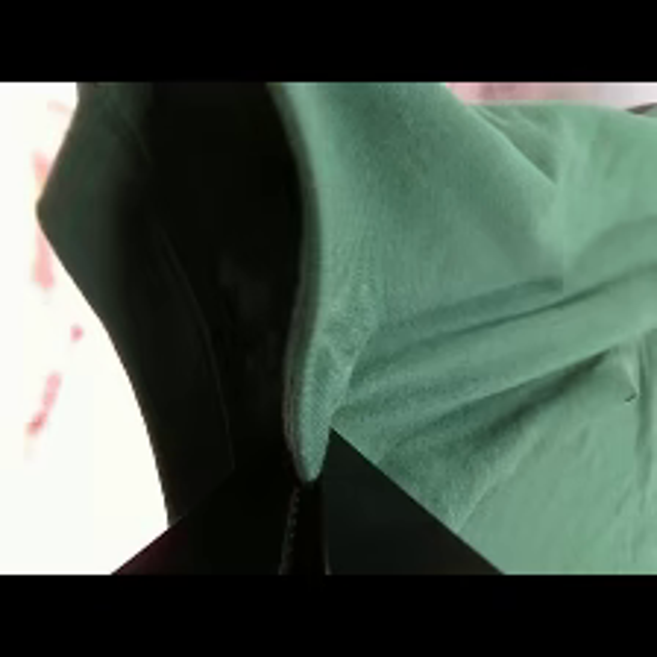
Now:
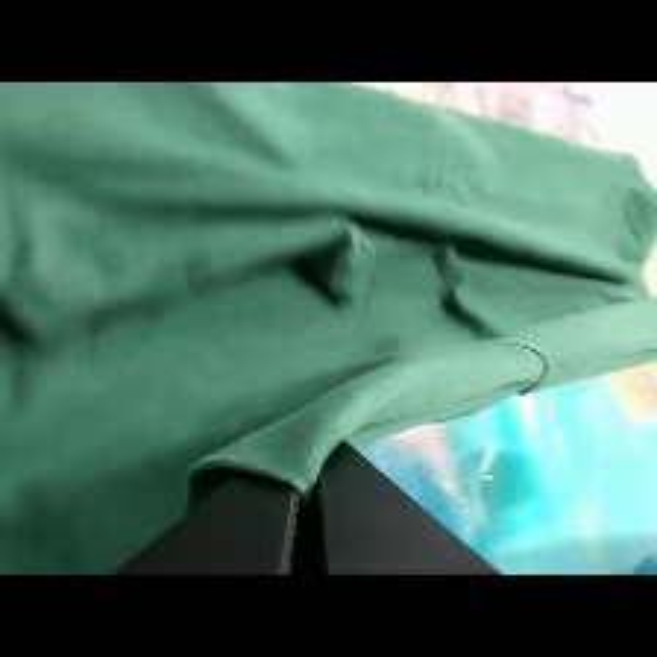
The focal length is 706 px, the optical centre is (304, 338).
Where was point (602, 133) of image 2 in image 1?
out of view
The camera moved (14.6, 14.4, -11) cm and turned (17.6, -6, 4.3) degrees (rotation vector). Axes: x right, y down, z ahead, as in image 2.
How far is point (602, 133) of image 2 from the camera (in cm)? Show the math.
In image 1: out of view, so can't triangulate
Estimated depth ≈ 71.8 cm
